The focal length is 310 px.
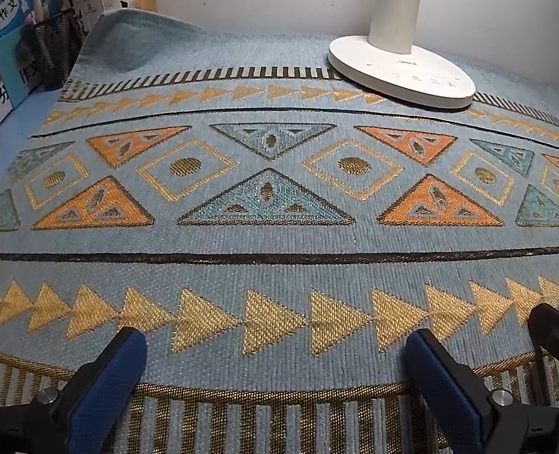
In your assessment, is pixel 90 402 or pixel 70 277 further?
pixel 70 277

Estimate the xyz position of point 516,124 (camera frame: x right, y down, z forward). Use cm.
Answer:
(24.4, -10.9, 23.7)

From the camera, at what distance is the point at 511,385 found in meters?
0.094

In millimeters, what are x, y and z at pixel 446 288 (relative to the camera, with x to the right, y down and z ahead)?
(77, 28, 126)

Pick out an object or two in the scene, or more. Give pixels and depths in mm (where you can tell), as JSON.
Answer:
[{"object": "mesh pen holder", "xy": [51, 42]}, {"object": "patterned blue mat", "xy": [277, 268], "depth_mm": 132}, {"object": "cardboard box", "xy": [116, 0], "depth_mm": 214}]

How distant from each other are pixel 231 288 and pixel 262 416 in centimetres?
5.4

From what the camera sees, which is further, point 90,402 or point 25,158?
point 25,158

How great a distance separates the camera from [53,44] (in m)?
0.245

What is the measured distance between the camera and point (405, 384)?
99 millimetres

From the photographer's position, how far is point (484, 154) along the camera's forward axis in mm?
195

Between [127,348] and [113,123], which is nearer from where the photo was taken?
[127,348]

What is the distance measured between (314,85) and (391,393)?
233mm

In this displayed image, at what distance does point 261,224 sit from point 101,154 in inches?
5.09

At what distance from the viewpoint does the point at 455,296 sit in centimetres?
12.3

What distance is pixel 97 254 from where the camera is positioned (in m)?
0.133

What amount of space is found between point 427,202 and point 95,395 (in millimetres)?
176

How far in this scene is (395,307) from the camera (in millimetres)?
120

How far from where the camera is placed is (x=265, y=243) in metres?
0.140
